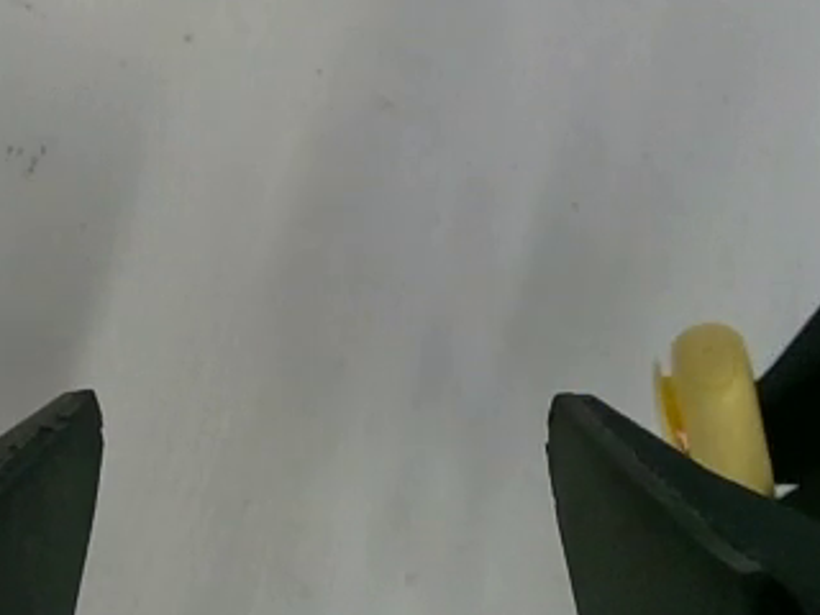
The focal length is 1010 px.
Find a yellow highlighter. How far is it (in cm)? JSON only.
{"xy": [708, 393], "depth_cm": 19.7}
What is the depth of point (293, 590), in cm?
27.6
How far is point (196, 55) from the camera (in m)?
0.257
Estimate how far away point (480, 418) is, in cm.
31.5
